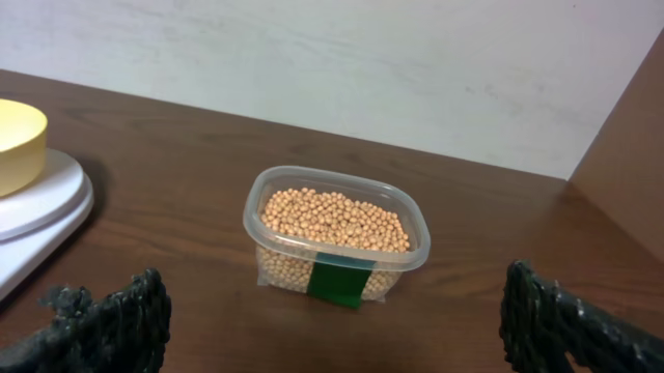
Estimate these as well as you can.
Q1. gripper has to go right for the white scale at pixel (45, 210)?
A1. no

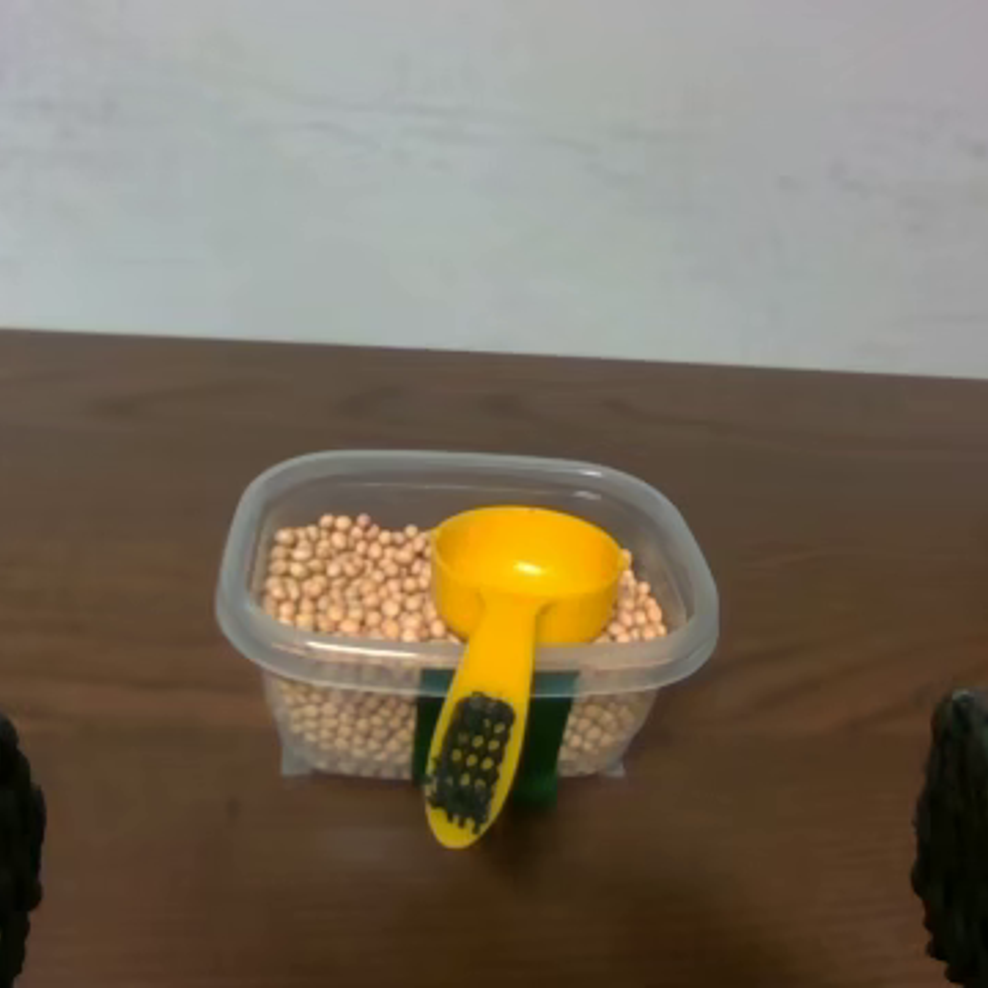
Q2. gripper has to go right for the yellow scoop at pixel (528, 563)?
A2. yes

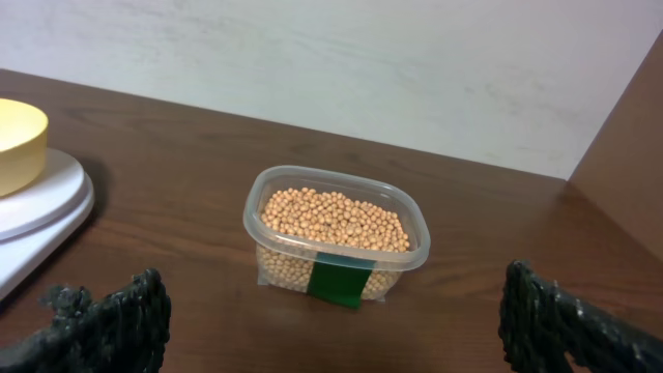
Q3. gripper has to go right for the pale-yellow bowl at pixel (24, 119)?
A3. no

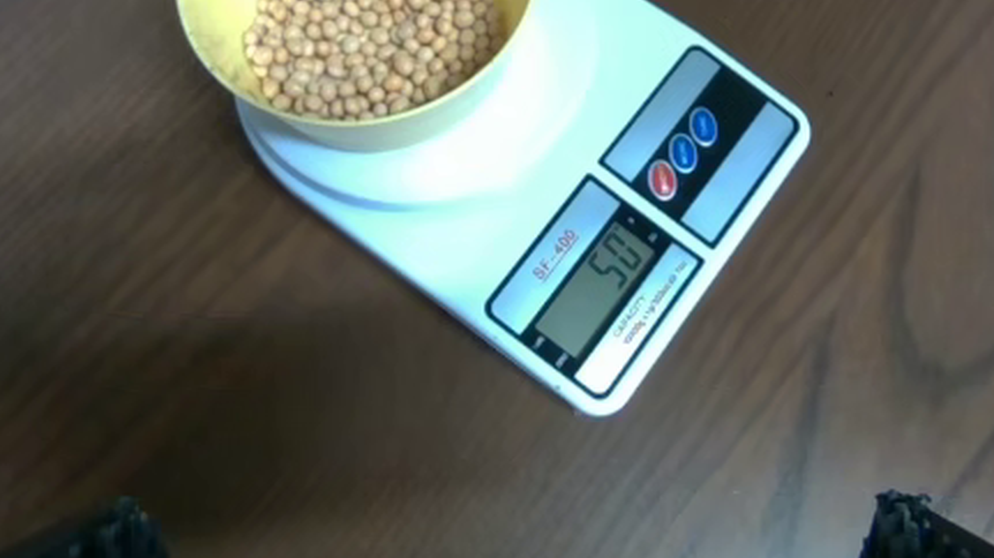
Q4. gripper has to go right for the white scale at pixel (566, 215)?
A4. yes

